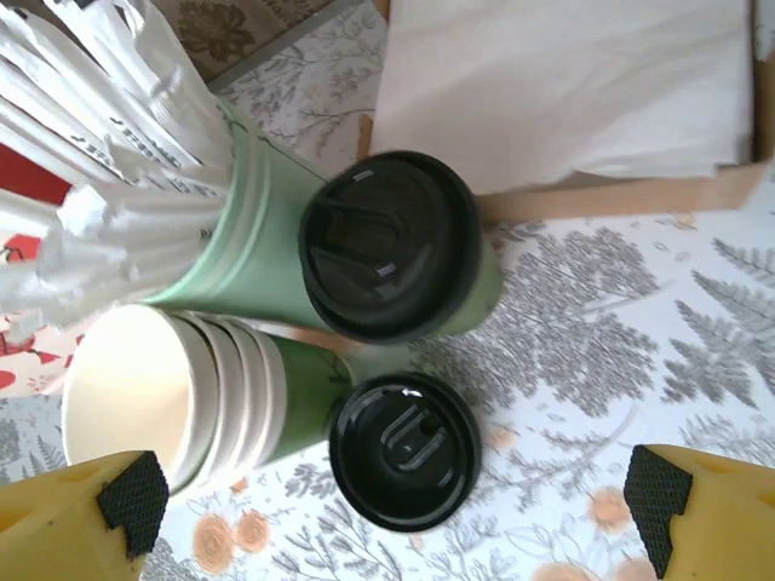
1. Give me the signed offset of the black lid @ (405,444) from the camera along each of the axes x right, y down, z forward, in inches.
(0.3, 3.7, 11.3)
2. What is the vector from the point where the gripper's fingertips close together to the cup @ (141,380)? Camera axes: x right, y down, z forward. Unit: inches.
(-4.9, 0.4, 5.4)
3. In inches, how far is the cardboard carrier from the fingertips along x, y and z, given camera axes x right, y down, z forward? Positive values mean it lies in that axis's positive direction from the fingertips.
(6.3, -3.3, 5.1)
